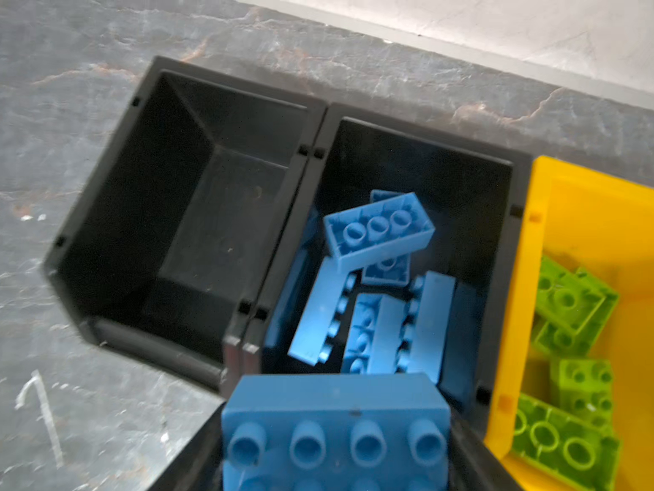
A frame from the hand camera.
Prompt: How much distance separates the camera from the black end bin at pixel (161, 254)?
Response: About 228 mm

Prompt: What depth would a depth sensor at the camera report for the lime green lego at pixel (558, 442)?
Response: About 163 mm

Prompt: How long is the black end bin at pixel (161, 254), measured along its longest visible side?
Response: About 179 mm

